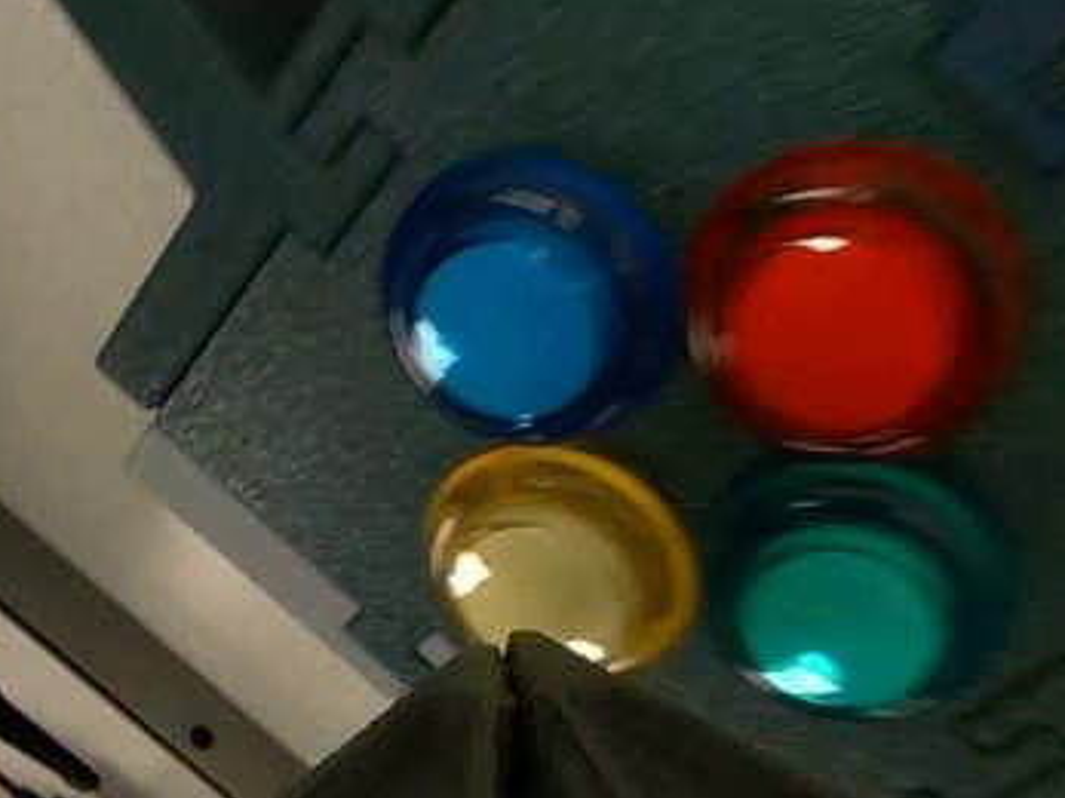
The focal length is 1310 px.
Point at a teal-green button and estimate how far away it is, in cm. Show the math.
Location: (848, 590)
Edge pixels: (735, 619), (952, 619)
Apparent size = 952 − 735 = 217 px
Physical size ≈ 2.2 cm
Distance = focal length × physical size / apparent size = 1310 × 2.2 / 217 = 13.3 cm
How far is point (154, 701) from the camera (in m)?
0.473
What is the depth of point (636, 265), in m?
0.135
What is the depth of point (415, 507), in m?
0.165
